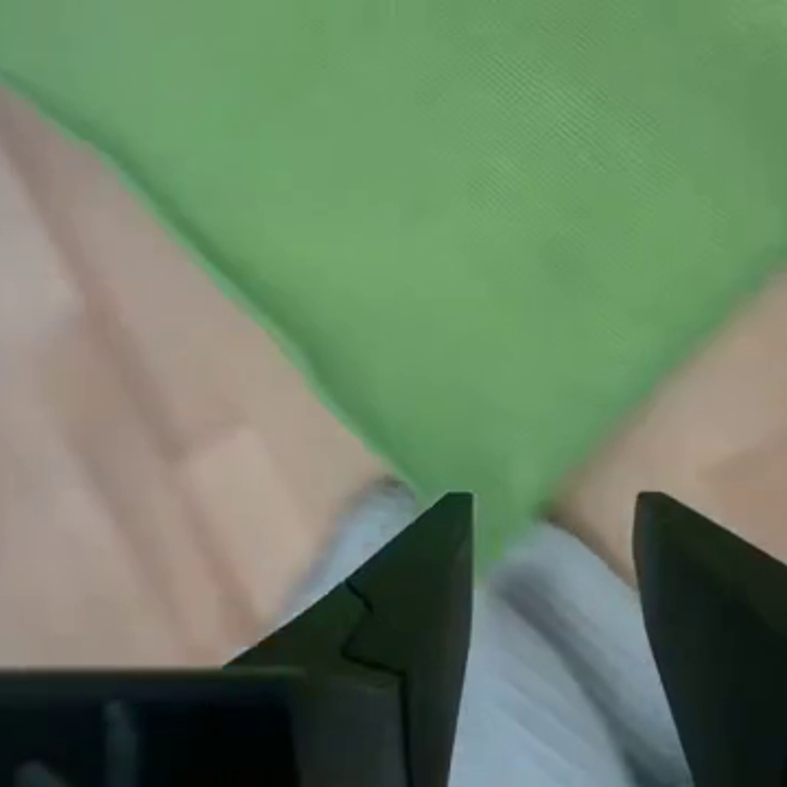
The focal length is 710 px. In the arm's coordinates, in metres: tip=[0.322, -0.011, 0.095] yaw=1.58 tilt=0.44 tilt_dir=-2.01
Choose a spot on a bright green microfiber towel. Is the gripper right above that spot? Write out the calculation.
Bright green microfiber towel: pixel (490, 186)
Where the gripper would land: (676, 406)
Offset right in the image ≈ -0.057 m
Offset up in the image ≈ 0.063 m
Image right, in the arm's axes = (cos(yaw), sin(yaw)) = (cos(1.58), sin(1.58)) = (-0.009, 1.000)
Image up, in the arm's axes = (-sin(yaw), cos(yaw)) = (-1.000, -0.009)
Move = offset right × image right + offset up × image up = -0.057 × (-0.009, 1.000) + 0.063 × (-1.000, -0.009) = (-0.062, -0.058) m
Target = tip + move = (0.322, -0.011) + (-0.062, -0.058) = (0.260, -0.069) m
Length of the move = √((-0.062)² + (-0.058)²) = 0.085 m
Lined up (within 0.02 m)? 0.085 ≥ 0.02, so no
